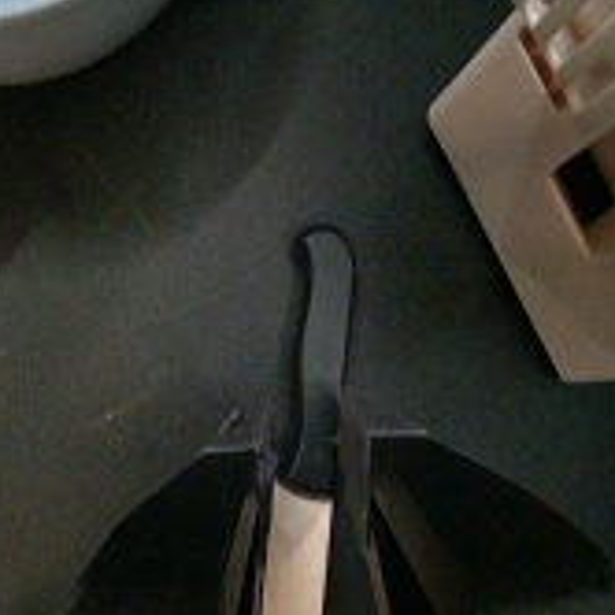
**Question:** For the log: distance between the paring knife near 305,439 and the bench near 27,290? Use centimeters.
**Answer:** 7.8 cm.

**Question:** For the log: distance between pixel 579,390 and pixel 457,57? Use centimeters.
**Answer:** 8.1 cm.

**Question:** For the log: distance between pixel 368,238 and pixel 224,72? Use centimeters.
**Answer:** 5.3 cm.

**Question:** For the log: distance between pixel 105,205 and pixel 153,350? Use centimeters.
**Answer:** 3.2 cm.

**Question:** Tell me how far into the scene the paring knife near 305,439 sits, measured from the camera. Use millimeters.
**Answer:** 154 mm.

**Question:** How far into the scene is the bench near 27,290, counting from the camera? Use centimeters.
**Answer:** 14.8 cm.

